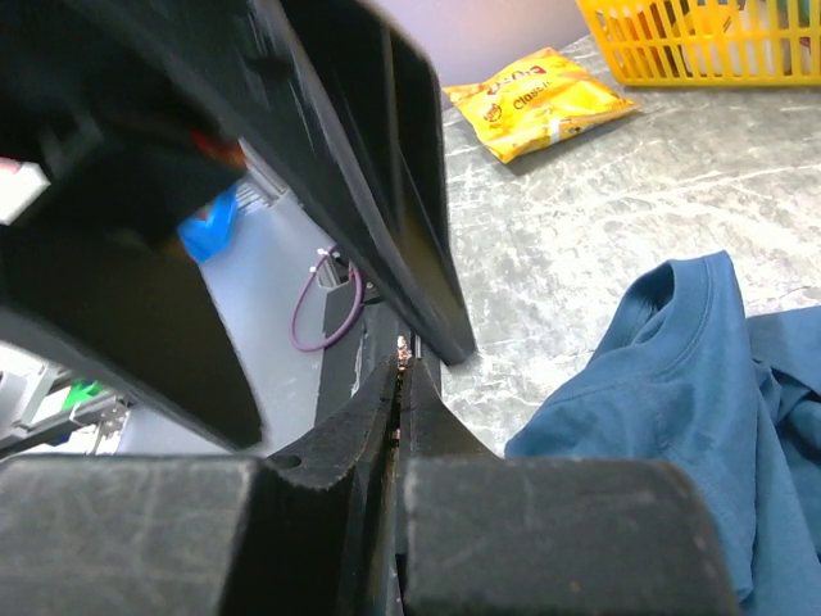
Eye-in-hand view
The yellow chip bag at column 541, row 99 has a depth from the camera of 60.4 cm.
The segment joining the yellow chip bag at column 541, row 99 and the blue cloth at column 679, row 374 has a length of 42.9 cm.
